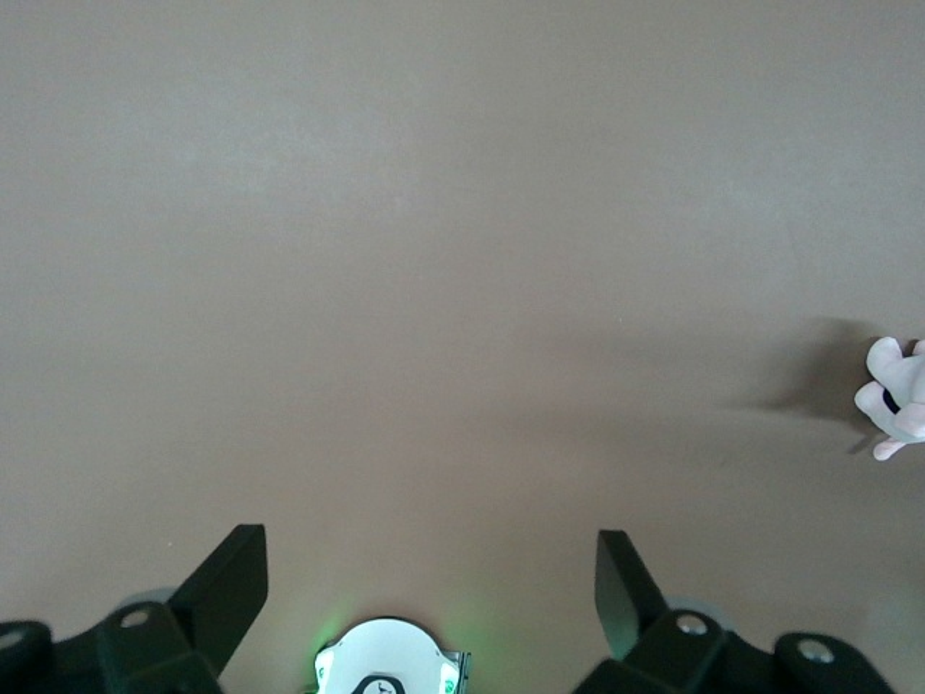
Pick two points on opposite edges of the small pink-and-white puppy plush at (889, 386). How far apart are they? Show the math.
Real size: about 14.0 cm
Edge pixels: (889, 337), (889, 457)
Size in the image = 457 - 337 = 120 px
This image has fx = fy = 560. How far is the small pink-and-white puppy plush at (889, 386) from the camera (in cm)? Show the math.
Distance from the camera = focal length * real size / size in the image = 560 * 14.0 / 120 = 65.3 cm
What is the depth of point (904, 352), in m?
0.633
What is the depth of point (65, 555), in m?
0.700
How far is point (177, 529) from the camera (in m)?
0.690
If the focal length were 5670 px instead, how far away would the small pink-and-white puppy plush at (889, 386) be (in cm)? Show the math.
Distance from the camera = focal length * real size / size in the image = 5670 * 14.0 / 120 = 661.5 cm
